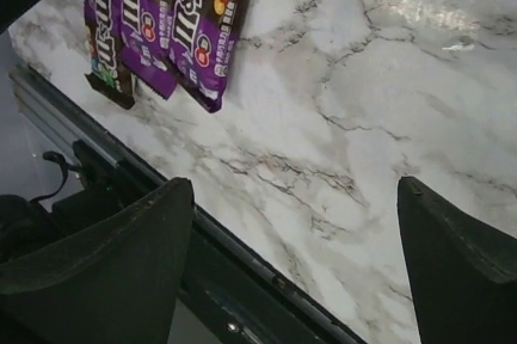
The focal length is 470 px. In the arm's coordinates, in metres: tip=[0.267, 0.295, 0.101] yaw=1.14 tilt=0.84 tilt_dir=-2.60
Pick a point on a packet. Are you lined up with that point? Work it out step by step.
Packet: at (109, 77)
Spot straight below the gripper: (431, 108)
Error right in the picture ~ -0.286 m
Error up in the picture ~ -0.046 m (measured parallel to the ground, though from here the point appears above the landing spot)
Picture right, in the arm's axes = (cos(yaw), sin(yaw)) = (cos(1.14), sin(1.14)) = (0.418, 0.909)
Picture up, in the arm's axes = (-sin(yaw), cos(yaw)) = (-0.909, 0.418)
Move = error right * picture right + error up * picture up = -0.286 * (0.418, 0.909) + (-0.046) * (-0.909, 0.418) = (-0.078, -0.279) m
Goal = tip + move = (0.267, 0.295) + (-0.078, -0.279) = (0.189, 0.016) m
Length of the move = sqrt((-0.078)**2 + (-0.279)**2) = 0.290 m
Lined up (within 0.02 m)? 0.290 >= 0.02, so no
